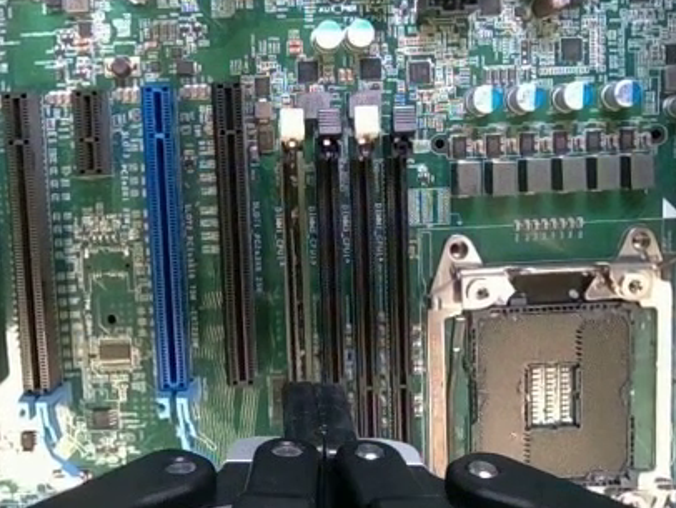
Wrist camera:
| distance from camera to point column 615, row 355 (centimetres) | 22 |
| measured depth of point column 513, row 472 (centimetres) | 11 |
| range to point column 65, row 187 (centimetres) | 19 |
